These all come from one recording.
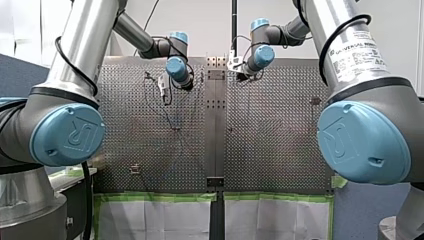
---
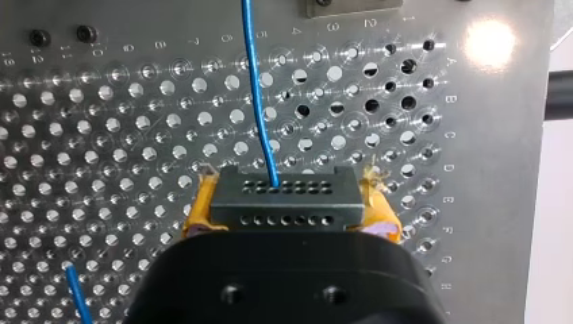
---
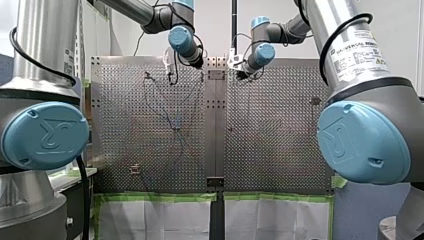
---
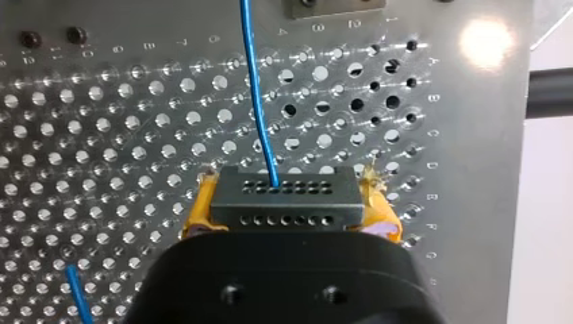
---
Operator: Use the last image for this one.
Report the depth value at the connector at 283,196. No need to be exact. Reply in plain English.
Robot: Looks like 0.11 metres.
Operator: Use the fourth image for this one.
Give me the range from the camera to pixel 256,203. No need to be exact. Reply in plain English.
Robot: Somewhere near 0.11 metres.
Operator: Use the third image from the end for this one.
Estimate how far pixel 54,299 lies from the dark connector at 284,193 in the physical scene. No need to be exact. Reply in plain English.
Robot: About 0.28 metres, straight-line.
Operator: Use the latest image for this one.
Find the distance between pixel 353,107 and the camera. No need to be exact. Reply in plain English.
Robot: Somewhere near 0.24 metres.
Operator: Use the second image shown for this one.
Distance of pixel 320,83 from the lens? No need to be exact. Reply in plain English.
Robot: I'd estimate 0.23 metres.
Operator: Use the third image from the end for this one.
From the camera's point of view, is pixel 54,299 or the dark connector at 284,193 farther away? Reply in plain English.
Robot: Pixel 54,299 lies farther out.
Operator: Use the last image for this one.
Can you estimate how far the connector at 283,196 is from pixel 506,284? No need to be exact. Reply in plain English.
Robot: Roughly 0.22 metres in a straight line.
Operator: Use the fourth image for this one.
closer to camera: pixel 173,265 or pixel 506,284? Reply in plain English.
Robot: Pixel 173,265 is nearer the lens.
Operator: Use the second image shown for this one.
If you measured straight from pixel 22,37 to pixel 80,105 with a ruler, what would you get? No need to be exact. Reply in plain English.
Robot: Best guess: 0.05 metres.
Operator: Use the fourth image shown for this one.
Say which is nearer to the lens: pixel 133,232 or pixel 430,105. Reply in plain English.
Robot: Pixel 430,105 sits closer.
